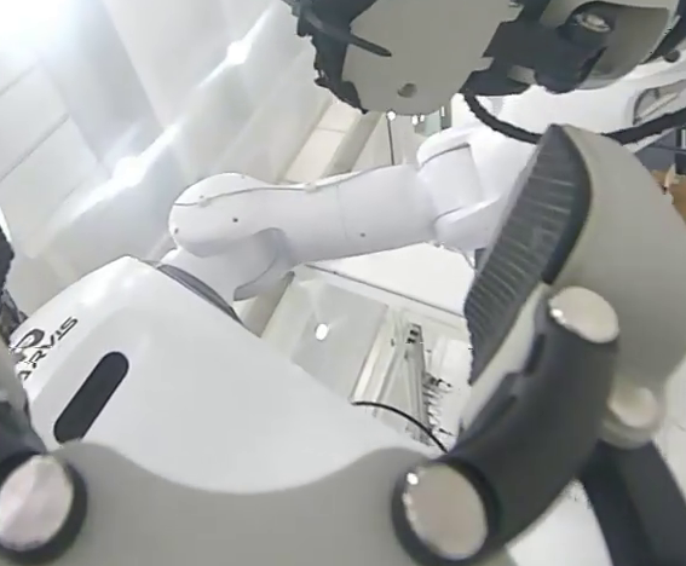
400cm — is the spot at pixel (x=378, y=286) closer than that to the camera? no
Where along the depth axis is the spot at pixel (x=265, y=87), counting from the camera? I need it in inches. 247.7
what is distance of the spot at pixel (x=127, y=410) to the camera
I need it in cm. 41.0
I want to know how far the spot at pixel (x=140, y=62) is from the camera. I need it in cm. 471.4
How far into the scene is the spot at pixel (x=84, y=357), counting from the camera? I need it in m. 0.424
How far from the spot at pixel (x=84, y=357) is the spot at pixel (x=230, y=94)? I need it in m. 5.988
